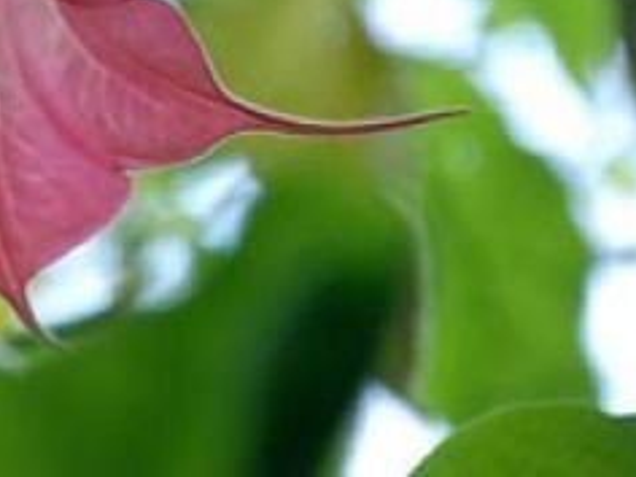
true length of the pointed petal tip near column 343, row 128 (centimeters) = 4.1
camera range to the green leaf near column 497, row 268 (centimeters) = 128.5
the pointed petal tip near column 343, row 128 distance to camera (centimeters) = 85.2
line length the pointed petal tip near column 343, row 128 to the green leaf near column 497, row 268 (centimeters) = 44.6
